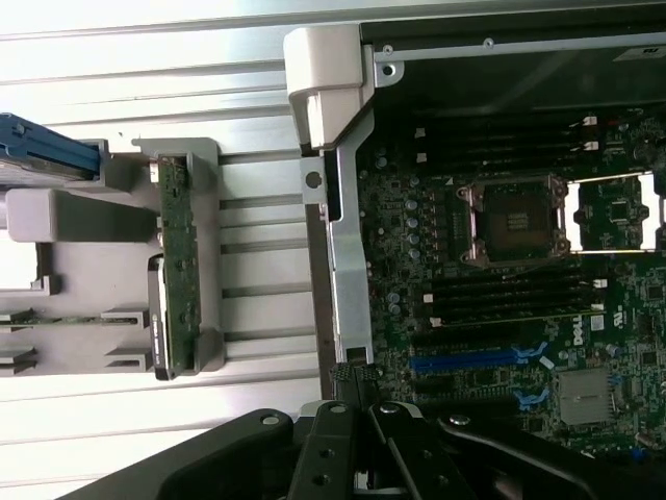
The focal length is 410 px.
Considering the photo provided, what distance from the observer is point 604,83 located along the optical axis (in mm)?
290

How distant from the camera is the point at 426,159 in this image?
334mm

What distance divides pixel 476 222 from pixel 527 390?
15.6 centimetres

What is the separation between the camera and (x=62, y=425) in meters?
0.374

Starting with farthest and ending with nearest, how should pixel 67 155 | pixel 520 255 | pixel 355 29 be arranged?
1. pixel 520 255
2. pixel 67 155
3. pixel 355 29

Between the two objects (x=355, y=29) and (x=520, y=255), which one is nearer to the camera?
(x=355, y=29)

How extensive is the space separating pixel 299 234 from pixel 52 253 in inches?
8.63

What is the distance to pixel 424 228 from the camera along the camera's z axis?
1.147 feet

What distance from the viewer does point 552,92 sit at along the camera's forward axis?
0.301 m

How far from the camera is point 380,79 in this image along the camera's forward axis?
0.659ft

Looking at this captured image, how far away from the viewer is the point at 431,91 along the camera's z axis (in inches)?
10.68

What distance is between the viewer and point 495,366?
356 mm

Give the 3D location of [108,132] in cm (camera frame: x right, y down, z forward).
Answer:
(-20.0, -10.9, 36.3)

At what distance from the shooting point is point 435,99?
11.86 inches

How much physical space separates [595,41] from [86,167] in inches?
13.18

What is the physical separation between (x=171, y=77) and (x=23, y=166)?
153 mm

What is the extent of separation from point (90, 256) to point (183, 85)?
0.173 metres

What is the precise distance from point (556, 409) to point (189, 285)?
1.094 feet

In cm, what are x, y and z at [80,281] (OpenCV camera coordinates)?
(-22.4, 2.4, 36.2)

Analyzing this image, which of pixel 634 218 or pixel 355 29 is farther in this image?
pixel 634 218

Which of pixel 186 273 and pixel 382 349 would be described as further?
pixel 382 349

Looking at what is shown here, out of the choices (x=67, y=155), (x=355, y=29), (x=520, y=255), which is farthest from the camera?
(x=520, y=255)

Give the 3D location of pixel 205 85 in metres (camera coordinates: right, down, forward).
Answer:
(-0.112, -0.150, 0.362)
